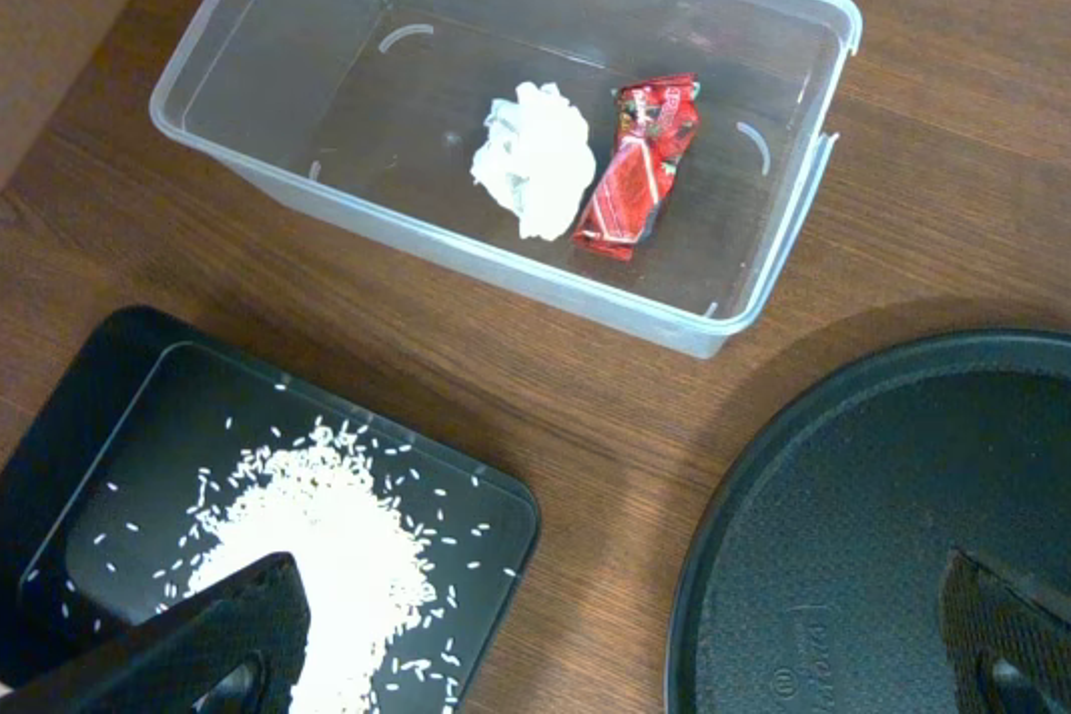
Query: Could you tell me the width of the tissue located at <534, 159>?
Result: 69 mm
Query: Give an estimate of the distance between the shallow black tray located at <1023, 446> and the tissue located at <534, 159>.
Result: 313 mm
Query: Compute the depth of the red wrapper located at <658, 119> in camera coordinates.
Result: 382 mm
